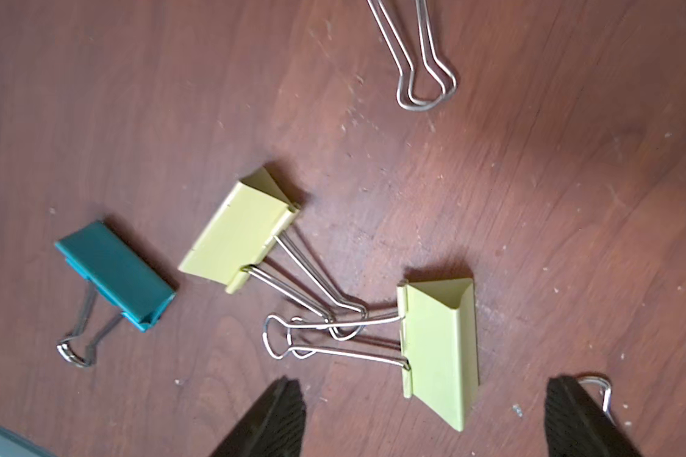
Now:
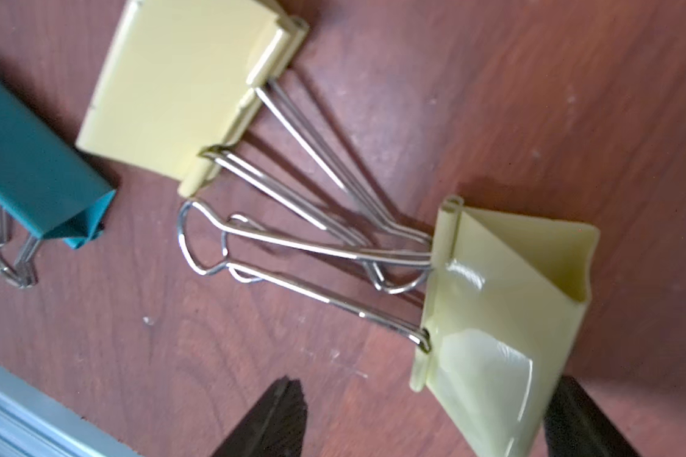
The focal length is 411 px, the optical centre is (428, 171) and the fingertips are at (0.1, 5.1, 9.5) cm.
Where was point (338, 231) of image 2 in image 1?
[313, 307]
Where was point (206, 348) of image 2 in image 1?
[219, 397]
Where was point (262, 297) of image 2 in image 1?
[263, 353]
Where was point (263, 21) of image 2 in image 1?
[280, 207]
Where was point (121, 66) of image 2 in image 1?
[212, 231]
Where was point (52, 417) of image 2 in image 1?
out of view
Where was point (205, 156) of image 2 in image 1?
[243, 270]
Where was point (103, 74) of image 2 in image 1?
[202, 235]
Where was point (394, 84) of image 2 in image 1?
[340, 230]
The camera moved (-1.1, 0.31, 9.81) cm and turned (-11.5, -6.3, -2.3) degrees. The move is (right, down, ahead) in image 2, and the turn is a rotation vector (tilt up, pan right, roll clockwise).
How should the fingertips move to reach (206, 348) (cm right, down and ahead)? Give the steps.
Match in image 1: (219, 397)
Lens distortion: small
With the camera's turn undone = (219, 397) rotated by (11.5, 6.3, 2.3) degrees = (281, 285)
Parallax in x = 281 - 206 = 75 px
Pixels from centre = 281 - 428 = -147 px
Depth = (focal length * move right - pixels from centre * move ahead) / parallax = (411 * (-1.1) - (-147) * 9.81) / 75 = (-452.1 - (-1442.07)) / 75 = 989.97 / 75 = 13.2 cm
Right of the camera ~ -7.1 cm
Down from the camera ~ 5.3 cm
From the fingertips = (right, down, depth) - fingertips = (-7.1, 5.3, 13.2) - (0.1, 5.1, 9.5) = (-7.2, 0.2, 3.7) cm
Between the fingers? no
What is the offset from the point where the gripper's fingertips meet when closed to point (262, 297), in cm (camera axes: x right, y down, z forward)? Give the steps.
Match in image 1: (263, 353)
Lens distortion: small
With the camera's turn undone = (263, 353) rotated by (11.5, 6.3, 2.3) degrees = (317, 252)
Parallax in x = 317 - 262 = 55 px
Pixels from centre = 317 - 428 = -111 px
Depth = (focal length * move right - pixels from centre * move ahead) / parallax = (411 * (-1.1) - (-111) * 9.81) / 55 = (-452.1 - (-1088.91)) / 55 = 636.81 / 55 = 11.6 cm
Right of the camera ~ -4.7 cm
Down from the camera ~ 3.3 cm
From the fingertips = (right, down, depth) - fingertips = (-4.7, 3.3, 11.6) - (0.1, 5.1, 9.5) = (-4.8, -1.8, 2.1) cm
Between the fingers? no
